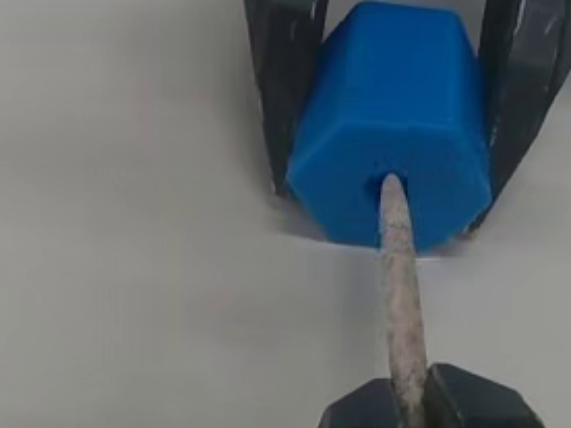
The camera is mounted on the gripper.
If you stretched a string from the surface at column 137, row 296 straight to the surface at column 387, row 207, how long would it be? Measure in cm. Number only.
4.2
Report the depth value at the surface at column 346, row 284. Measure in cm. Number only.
13.7
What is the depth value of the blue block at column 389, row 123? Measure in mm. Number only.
124
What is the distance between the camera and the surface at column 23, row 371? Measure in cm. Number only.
12.3
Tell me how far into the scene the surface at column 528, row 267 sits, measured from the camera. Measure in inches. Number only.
5.7
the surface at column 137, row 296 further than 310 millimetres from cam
No.
